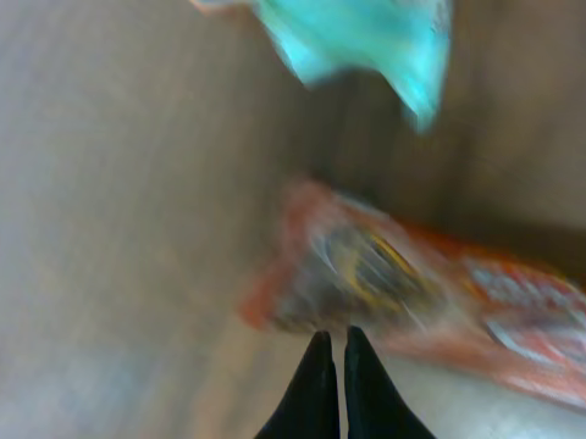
Between pixel <423, 177> and pixel <217, 155>, how far is it, in mm?
About 76 mm
Which one's nearer, pixel <172, 174> or pixel <447, 166>?
Pixel <447, 166>
Is pixel <217, 155> more in the foreground than pixel <335, 93>?
No
What's farther from the viewpoint: pixel <303, 377> or pixel <423, 177>?
Pixel <423, 177>
